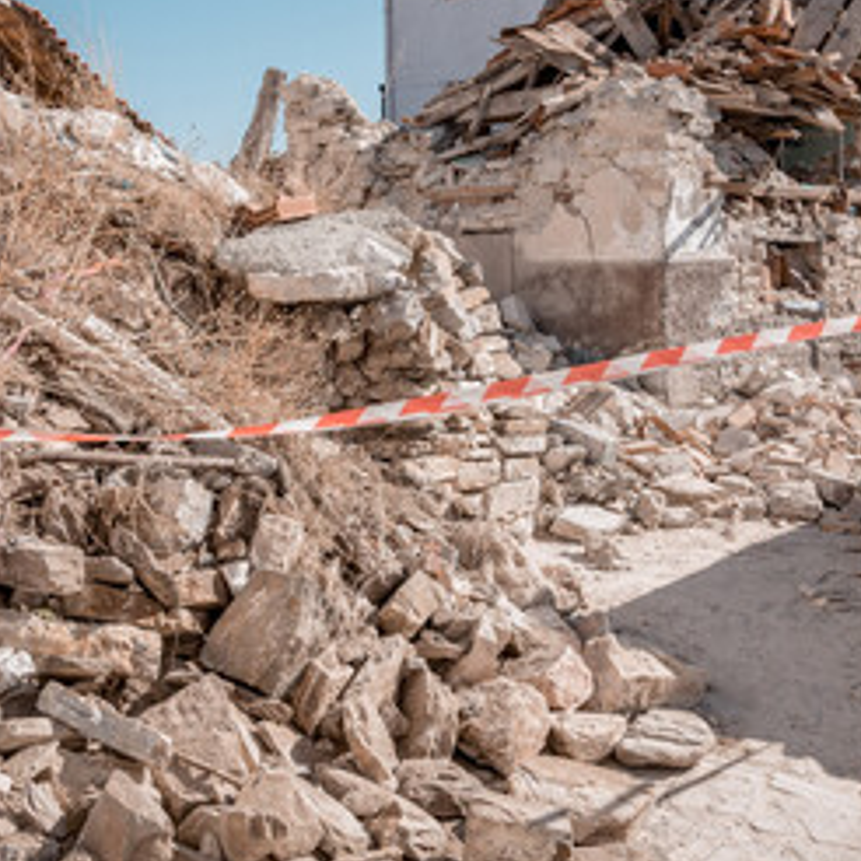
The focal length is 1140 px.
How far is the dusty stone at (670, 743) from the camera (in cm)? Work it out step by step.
Edge pixels: (614, 744), (716, 744)
Actual span ≈ 39.1 cm
Apparent span = 716 - 614 = 102 px
Distance from the camera = focal length · actual span / apparent span = 1140 · 39.1 / 102 = 437.0 cm
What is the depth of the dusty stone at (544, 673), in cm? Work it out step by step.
Edge pixels: (507, 673), (592, 673)
Actual span ≈ 33.3 cm
Apparent span = 592 - 507 = 85 px
Distance from the camera = focal length · actual span / apparent span = 1140 · 33.3 / 85 = 446.6 cm
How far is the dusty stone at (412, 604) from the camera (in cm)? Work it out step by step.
Edge pixels: (433, 577), (385, 635)
Actual span ≈ 28.8 cm
Apparent span = √((433 - 385)² + (635 - 577)²) = 75 px
Distance from the camera = focal length · actual span / apparent span = 1140 · 28.8 / 75 = 437.8 cm
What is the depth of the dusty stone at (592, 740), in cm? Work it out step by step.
Edge pixels: (549, 735), (625, 735)
Actual span ≈ 28.3 cm
Apparent span = 625 - 549 = 76 px
Distance from the camera = focal length · actual span / apparent span = 1140 · 28.3 / 76 = 424.5 cm
